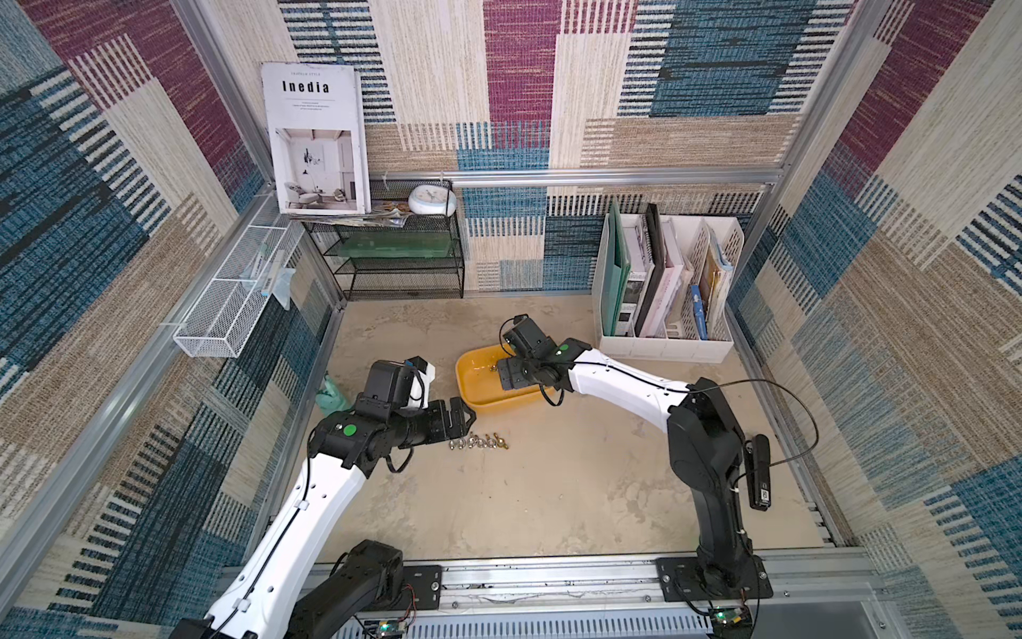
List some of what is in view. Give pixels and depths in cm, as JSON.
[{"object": "black wire shelf rack", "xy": [365, 252], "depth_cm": 95.1}, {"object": "green folder", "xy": [617, 275], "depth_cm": 85.6}, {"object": "Inedia white magazine", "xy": [321, 165], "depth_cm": 80.0}, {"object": "white round clock", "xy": [423, 198], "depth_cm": 91.8}, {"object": "black binder", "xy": [651, 211], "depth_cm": 97.2}, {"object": "white file organizer box", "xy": [670, 283], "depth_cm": 95.8}]
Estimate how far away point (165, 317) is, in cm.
65.6
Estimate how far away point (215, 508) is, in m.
0.764
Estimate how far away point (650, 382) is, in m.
0.566
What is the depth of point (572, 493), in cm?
86.3
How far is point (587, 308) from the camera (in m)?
1.213
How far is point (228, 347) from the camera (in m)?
0.649
